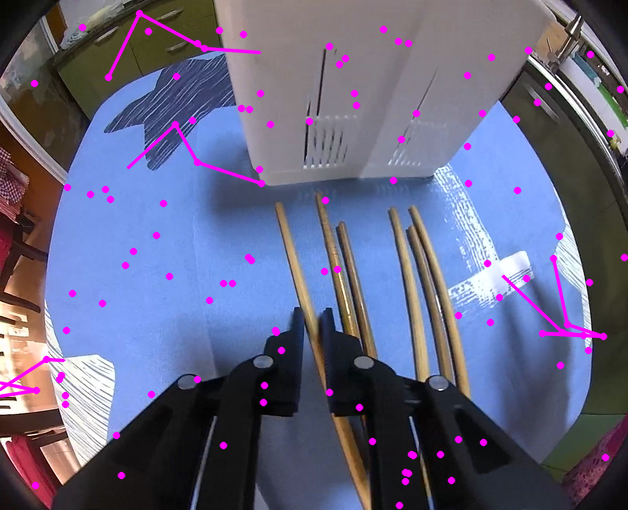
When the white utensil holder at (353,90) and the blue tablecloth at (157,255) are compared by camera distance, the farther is the blue tablecloth.
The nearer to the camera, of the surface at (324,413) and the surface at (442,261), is the surface at (324,413).
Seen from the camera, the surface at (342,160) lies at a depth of 13.6 centimetres.
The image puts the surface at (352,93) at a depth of 8.5 centimetres.
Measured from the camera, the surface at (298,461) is 10.5 centimetres away.
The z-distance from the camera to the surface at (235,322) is 12.9 centimetres.
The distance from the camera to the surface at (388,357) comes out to 12.8 centimetres.
